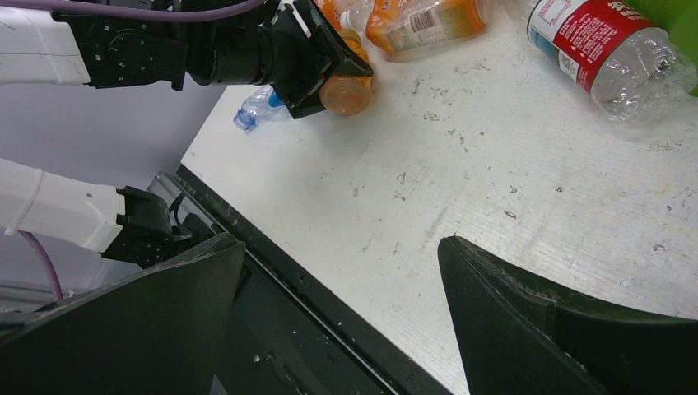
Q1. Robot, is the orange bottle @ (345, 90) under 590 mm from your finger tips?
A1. Yes.

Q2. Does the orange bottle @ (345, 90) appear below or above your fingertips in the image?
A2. Above.

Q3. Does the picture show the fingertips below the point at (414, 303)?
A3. No.

